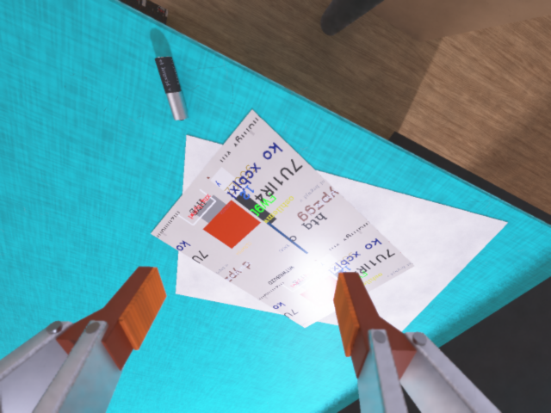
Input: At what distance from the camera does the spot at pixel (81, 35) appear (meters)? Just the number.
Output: 0.20
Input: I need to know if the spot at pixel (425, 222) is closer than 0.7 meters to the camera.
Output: Yes
